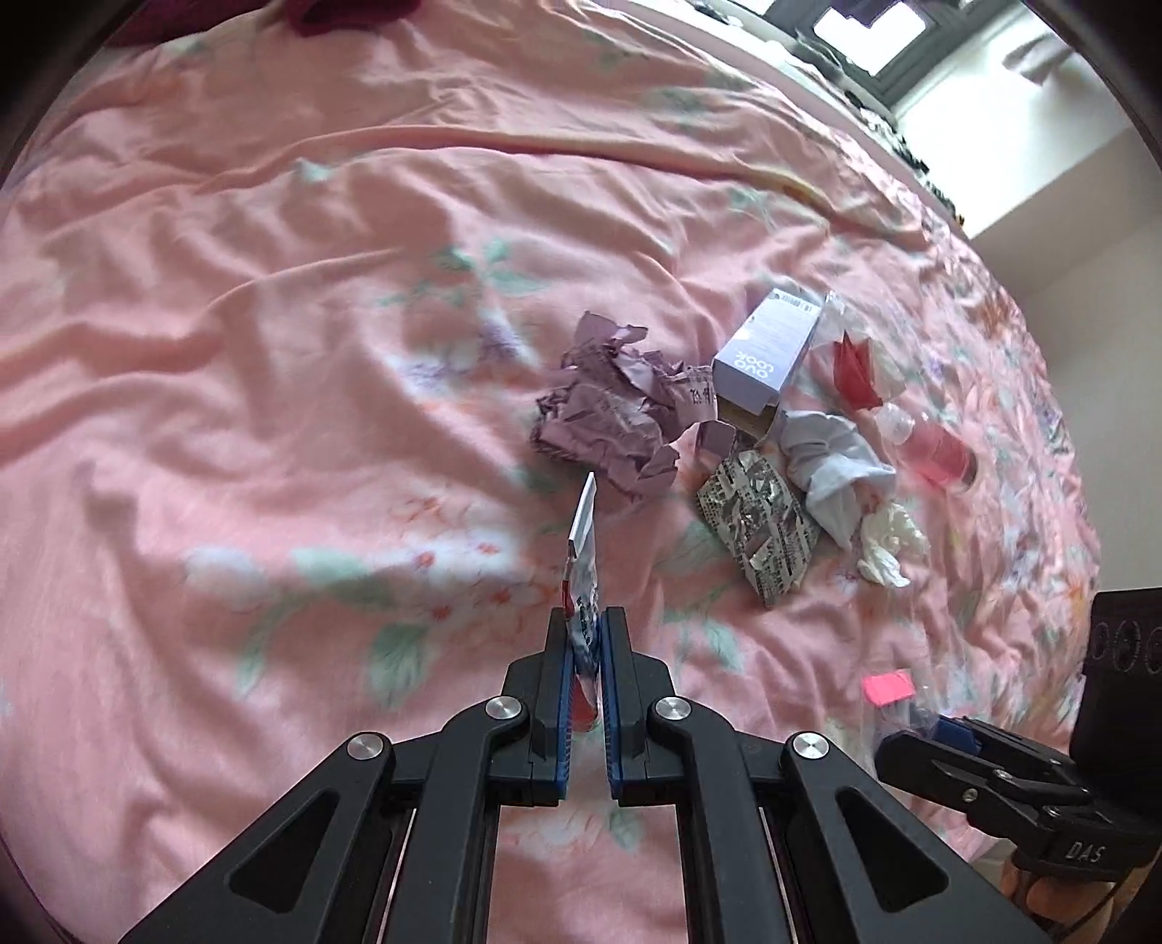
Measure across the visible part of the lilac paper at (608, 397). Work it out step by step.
Real span ≈ 5.1 cm
Endpoints: (558, 371), (680, 435)
Span in pixels = √((680 - 558)² + (435 - 371)²) = 138 px
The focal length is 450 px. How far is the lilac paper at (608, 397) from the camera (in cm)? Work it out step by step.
Distance = focal length · real span / span in pixels = 450 · 5.1 / 138 = 16.6 cm
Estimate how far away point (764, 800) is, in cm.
6.4
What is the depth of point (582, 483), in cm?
18.8
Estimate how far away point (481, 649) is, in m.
0.155
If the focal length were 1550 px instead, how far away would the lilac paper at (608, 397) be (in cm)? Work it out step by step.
Distance = focal length · real span / span in pixels = 1550 · 5.1 / 138 = 57.3 cm
